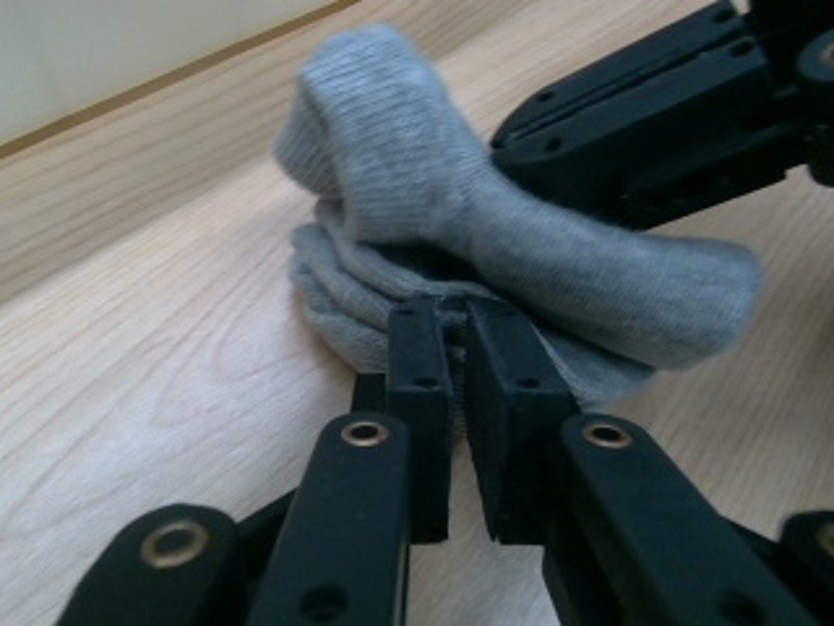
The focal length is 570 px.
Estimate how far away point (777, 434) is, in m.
0.13
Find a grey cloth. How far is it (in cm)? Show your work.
Location: (637, 298)
Endpoints: (280, 139), (651, 371)
Size in the image = √((651 - 280)² + (371 - 139)²) = 438 px
Actual size ≈ 6.9 cm
Depth = focal length × actual size / size in the image = 570 × 6.9 / 438 = 9.0 cm
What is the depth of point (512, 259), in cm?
8.7
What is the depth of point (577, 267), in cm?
8.5
